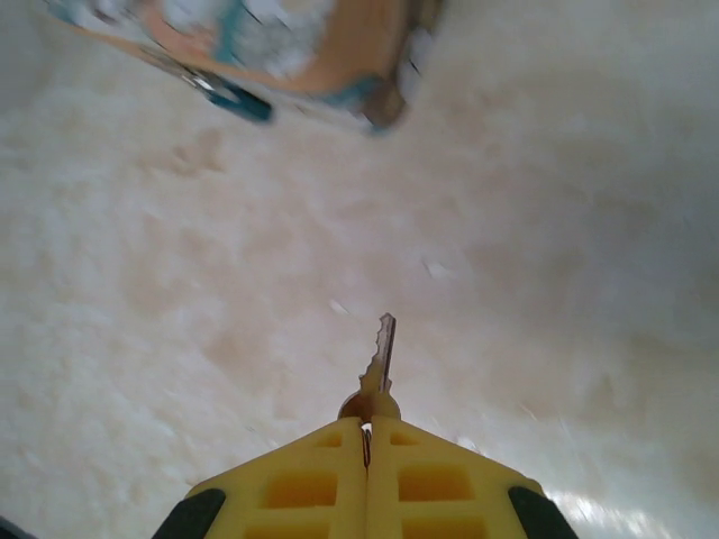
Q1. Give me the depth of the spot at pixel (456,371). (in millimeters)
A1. 183 millimeters

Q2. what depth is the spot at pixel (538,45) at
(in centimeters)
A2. 17.0 centimeters

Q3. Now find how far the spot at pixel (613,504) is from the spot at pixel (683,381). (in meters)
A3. 0.050 meters

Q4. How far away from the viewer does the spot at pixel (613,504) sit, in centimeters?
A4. 15.4 centimeters

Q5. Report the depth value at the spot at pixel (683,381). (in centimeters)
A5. 14.6 centimeters

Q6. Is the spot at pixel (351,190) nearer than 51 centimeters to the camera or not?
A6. yes

